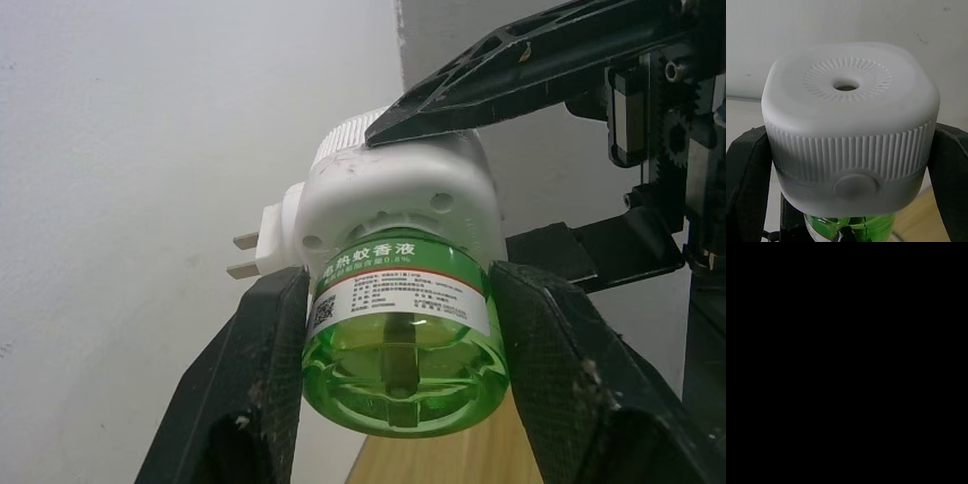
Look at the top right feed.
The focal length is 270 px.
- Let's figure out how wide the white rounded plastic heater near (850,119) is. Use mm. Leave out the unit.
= 50
